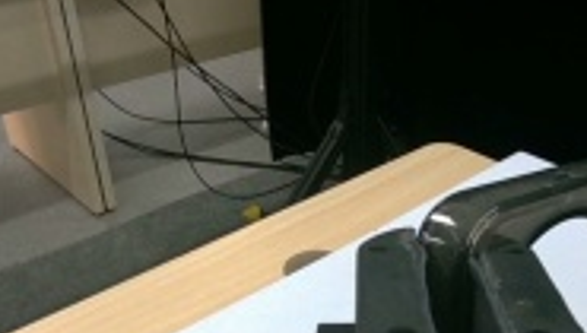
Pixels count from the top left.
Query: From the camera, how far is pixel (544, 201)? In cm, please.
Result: ~11.4 centimeters
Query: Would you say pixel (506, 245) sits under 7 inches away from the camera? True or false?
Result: true
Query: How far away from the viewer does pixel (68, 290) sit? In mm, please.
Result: ~1587 millimeters
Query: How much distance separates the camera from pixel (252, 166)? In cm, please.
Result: ~203.6 centimeters
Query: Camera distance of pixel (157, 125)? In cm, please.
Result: ~232.1 centimeters
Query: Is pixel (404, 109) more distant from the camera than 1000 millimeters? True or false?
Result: true
